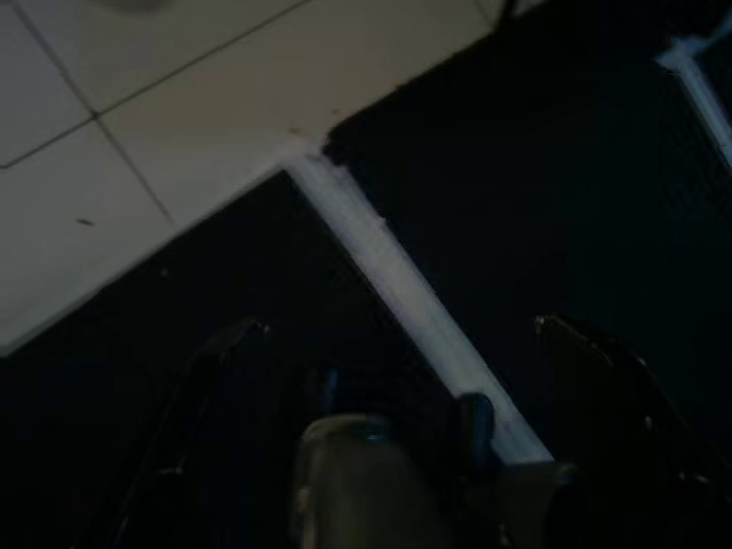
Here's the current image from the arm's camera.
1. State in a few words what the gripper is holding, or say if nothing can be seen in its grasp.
Nothing visible in its grasp
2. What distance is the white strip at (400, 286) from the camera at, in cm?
66.9 centimetres
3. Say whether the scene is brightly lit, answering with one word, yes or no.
No
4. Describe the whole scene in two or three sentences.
The dim photo looks down past dark gripper parts at a black surface marked with pale strips. Light-colored tiles with dark seams fill the upper left, meeting the black surface along a diagonal edge.
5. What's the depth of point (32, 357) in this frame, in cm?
58.7 centimetres
